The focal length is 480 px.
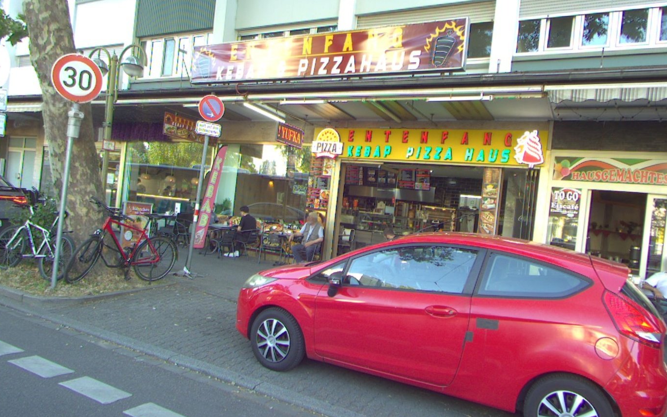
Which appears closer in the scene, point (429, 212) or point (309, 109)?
point (309, 109)

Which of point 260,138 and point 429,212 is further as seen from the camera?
point 429,212

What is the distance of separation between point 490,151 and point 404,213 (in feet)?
22.4

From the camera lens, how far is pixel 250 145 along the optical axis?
40.7 ft

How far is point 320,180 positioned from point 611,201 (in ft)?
24.0

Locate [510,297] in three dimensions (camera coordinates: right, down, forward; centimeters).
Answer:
(134, 65, 366)

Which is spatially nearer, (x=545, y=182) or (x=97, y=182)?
(x=97, y=182)

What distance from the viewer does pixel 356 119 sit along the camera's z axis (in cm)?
1074

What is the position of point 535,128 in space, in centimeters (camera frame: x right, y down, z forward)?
(374, -143, 905)

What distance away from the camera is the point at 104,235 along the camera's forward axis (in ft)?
21.8

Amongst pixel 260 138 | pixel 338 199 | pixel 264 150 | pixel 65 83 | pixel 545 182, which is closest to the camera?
pixel 65 83

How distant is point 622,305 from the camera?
3.49m

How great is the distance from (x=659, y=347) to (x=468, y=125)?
675 centimetres

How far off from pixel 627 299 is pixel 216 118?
641cm

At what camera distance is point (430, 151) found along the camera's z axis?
32.4ft

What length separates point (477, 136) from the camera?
9491 mm

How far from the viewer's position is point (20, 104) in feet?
44.7

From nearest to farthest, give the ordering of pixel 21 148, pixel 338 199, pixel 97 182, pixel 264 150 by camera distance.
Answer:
pixel 97 182 < pixel 338 199 < pixel 264 150 < pixel 21 148

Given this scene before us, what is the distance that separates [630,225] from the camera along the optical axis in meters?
12.9

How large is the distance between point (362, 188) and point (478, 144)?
23.2 ft

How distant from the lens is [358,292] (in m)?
4.17

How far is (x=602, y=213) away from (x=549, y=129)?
536 centimetres

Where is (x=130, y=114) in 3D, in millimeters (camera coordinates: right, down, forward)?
(-5490, -2447, 12943)
